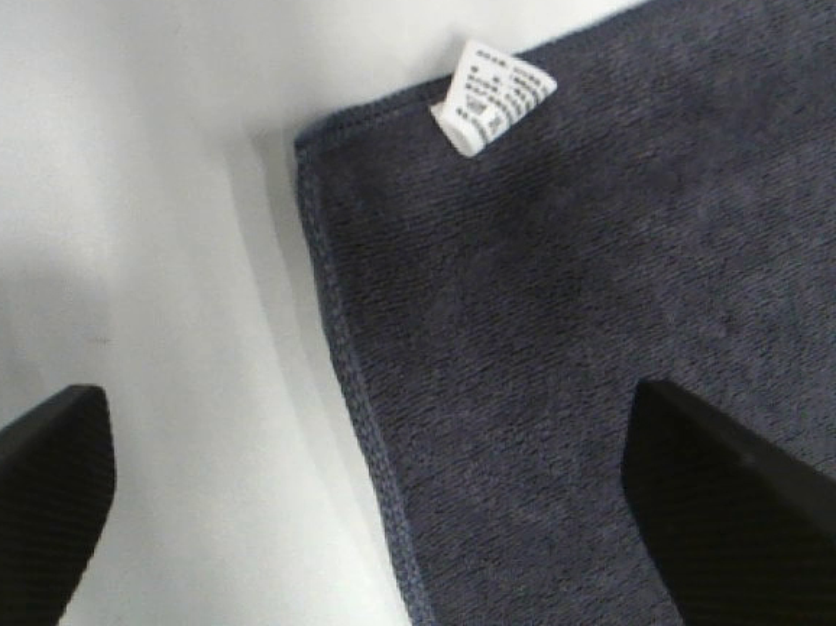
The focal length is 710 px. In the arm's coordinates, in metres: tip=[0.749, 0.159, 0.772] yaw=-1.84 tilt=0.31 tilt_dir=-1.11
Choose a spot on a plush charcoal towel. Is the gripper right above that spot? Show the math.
Plush charcoal towel: pixel (644, 232)
Spot straight below the gripper: (322, 358)
Error right in the image ≈ 0.081 m
Error up in the image ≈ 0.027 m
Image right, in the arm's axes = (cos(yaw), sin(yaw)) = (cos(-1.84), sin(-1.84)) = (-0.266, -0.964)
Image up, in the arm's axes = (-sin(yaw), cos(yaw)) = (0.964, -0.266)
Move = error right · image right + error up · image up = 0.081 · (-0.266, -0.964) + 0.027 · (0.964, -0.266) = (0.004, -0.085) m
Target = tip + move = (0.749, 0.159) + (0.004, -0.085) = (0.753, 0.074) m
Distance to move = √(0.004² + (-0.085)²) = 0.085 m
Lined up (within 0.02 m)? 0.085 ≥ 0.02, so no
